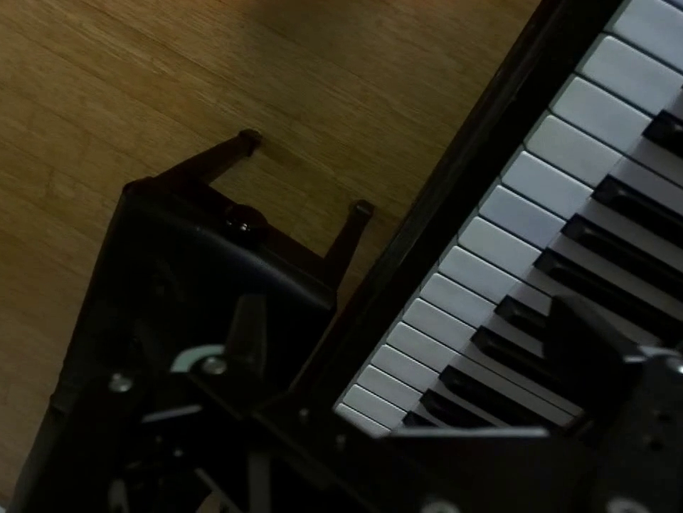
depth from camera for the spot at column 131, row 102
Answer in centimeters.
117.6 cm
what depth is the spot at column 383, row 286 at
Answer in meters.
0.392 m
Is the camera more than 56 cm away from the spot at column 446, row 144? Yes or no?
yes
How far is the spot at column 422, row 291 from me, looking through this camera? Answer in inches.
14.3 in
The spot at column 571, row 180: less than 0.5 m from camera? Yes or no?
yes
